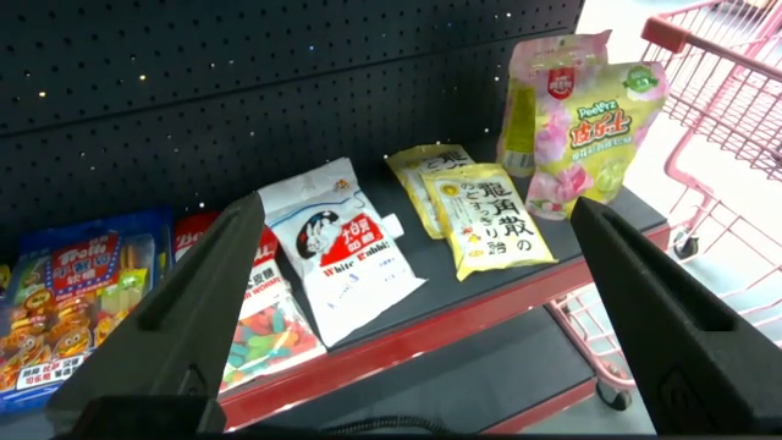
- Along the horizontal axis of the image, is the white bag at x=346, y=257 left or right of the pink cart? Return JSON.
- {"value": "left"}
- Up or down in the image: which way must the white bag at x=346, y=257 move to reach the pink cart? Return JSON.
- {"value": "up"}
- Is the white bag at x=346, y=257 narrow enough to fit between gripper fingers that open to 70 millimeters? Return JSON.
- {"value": false}
